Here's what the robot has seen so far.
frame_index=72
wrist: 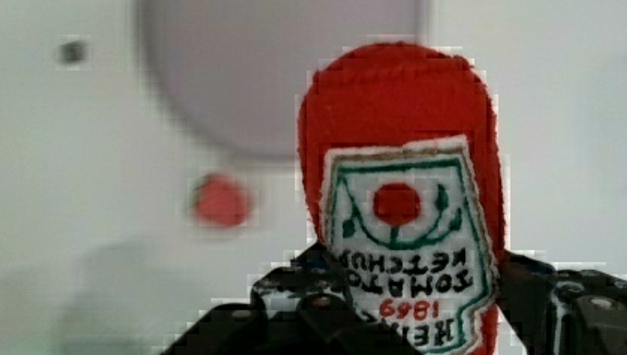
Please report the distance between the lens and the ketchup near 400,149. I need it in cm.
about 13.6 cm
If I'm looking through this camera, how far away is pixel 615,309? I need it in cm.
about 10.7 cm
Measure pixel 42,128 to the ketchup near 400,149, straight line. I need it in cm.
about 39.5 cm
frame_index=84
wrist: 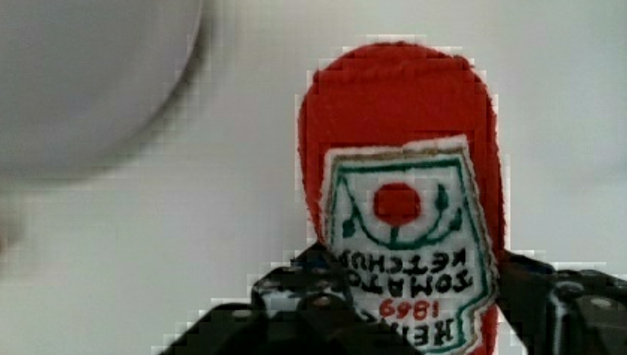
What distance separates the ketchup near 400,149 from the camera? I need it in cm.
about 13.8 cm
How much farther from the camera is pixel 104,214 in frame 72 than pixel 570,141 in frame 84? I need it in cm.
15.9 cm
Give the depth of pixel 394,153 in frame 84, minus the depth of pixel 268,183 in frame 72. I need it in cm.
-27.7 cm
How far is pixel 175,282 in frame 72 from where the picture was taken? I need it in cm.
about 41.3 cm
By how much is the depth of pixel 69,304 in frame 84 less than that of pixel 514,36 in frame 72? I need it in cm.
14.0 cm
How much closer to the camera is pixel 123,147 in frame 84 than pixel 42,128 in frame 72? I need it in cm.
14.5 cm
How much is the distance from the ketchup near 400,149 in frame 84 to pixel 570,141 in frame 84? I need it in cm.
about 17.6 cm
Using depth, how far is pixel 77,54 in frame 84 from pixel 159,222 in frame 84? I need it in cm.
about 10.5 cm
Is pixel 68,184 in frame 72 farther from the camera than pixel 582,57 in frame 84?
yes
